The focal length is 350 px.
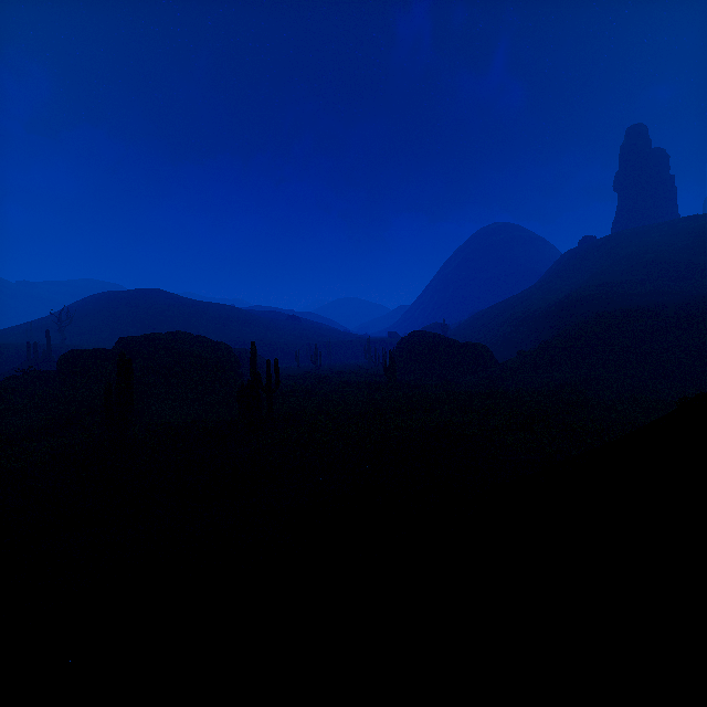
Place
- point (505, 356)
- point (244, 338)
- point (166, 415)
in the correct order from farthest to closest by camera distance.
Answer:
point (244, 338)
point (505, 356)
point (166, 415)

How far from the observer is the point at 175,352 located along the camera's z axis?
2609 cm

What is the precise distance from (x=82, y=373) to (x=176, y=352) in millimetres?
5658

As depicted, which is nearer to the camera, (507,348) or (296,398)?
(296,398)

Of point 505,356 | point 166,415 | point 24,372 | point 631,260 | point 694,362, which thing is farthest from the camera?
point 631,260

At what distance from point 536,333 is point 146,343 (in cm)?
4653

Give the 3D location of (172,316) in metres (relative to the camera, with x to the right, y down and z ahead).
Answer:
(-38.86, -7.96, 76.06)

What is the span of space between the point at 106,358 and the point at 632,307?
48.9m

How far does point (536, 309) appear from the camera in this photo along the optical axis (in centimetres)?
5650

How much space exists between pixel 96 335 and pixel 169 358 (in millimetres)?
53935

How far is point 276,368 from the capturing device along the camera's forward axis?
16156 millimetres

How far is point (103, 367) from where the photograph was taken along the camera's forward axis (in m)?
22.9

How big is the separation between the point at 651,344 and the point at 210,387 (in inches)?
1416

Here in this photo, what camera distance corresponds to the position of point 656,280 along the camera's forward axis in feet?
161

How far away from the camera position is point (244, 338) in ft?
247

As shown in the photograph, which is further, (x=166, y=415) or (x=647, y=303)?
(x=647, y=303)

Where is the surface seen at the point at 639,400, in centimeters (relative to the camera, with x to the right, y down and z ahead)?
(1607, 264, 1989)

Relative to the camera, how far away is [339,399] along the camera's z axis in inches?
912

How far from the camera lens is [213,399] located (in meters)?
22.2

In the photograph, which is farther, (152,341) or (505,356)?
(505,356)

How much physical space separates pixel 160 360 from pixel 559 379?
29.7 meters

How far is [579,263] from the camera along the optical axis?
72.9 m

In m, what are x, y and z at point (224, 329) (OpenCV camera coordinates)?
(-28.53, -5.27, 78.38)
